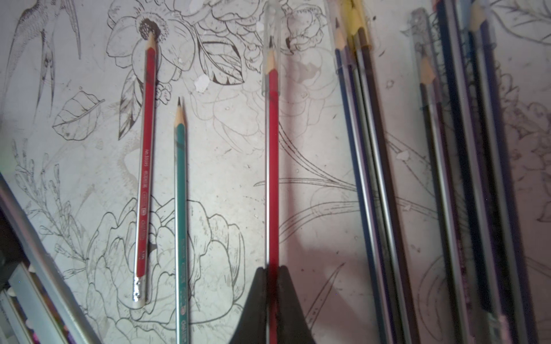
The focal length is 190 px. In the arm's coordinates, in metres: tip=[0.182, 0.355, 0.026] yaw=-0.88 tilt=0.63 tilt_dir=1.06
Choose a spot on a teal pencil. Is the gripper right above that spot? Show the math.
Teal pencil: at (180, 190)
Spot straight below the gripper: (279, 266)
Error right in the image ≈ -0.064 m
Error up in the image ≈ 0.041 m
Image right, in the arm's axes = (cos(yaw), sin(yaw)) = (cos(-0.88), sin(-0.88)) = (0.637, -0.771)
Image up, in the arm's axes = (-sin(yaw), cos(yaw)) = (0.771, 0.637)
Move = error right · image right + error up · image up = -0.064 · (0.637, -0.771) + 0.041 · (0.771, 0.637) = (-0.009, 0.075) m
Goal = tip + move = (0.182, 0.355) + (-0.009, 0.075) = (0.173, 0.430) m
Distance to move = √((-0.009)² + 0.075²) = 0.076 m
Lined up (within 0.02 m)? 0.076 ≥ 0.02, so no
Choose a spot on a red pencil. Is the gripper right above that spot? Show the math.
Red pencil: at (148, 116)
Spot straight below the gripper: (279, 266)
Error right in the image ≈ -0.093 m
Error up in the image ≈ 0.088 m
Image right, in the arm's axes = (cos(yaw), sin(yaw)) = (cos(-0.88), sin(-0.88)) = (0.637, -0.771)
Image up, in the arm's axes = (-sin(yaw), cos(yaw)) = (0.771, 0.637)
Move = error right · image right + error up · image up = -0.093 · (0.637, -0.771) + 0.088 · (0.771, 0.637) = (0.009, 0.128) m
Goal = tip + move = (0.182, 0.355) + (0.009, 0.128) = (0.191, 0.483) m
Distance to move = √(0.009² + 0.128²) = 0.128 m
Lined up (within 0.02 m)? 0.128 ≥ 0.02, so no
